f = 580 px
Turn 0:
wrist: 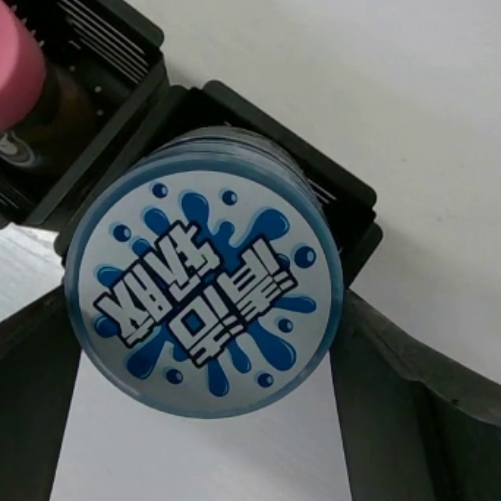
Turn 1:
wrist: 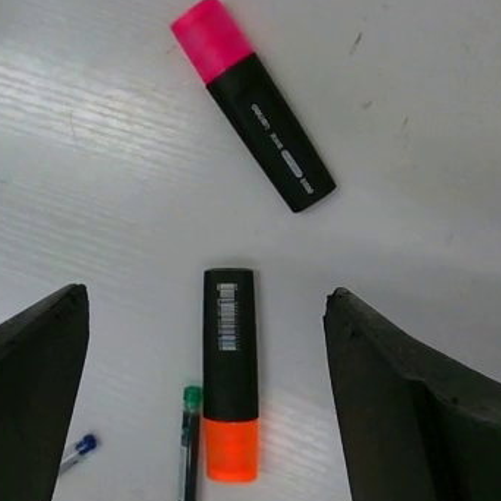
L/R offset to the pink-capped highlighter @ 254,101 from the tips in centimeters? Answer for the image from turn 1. 1.7 centimeters right
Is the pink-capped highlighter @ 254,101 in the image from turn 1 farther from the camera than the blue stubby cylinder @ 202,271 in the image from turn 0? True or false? true
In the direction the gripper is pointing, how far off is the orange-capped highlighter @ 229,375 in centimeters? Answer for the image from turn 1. 4.1 centimeters
